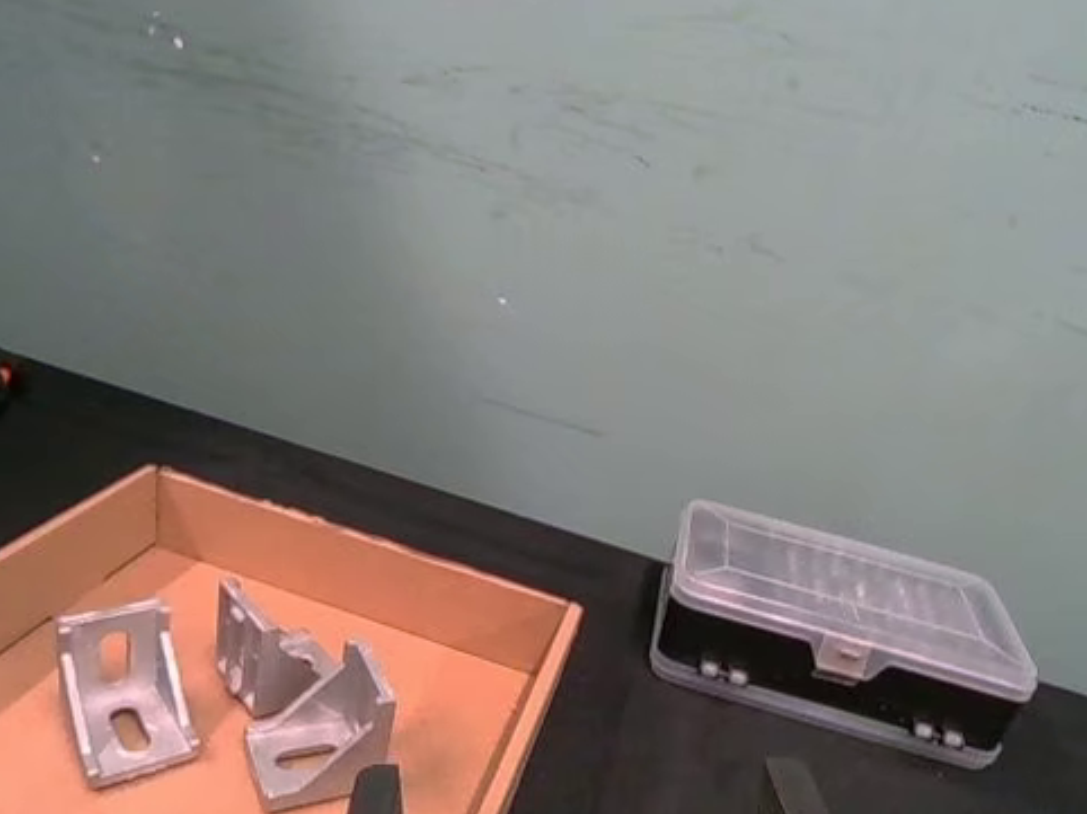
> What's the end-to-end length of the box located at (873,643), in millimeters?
158 millimeters.
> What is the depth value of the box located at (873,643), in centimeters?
37 centimeters.
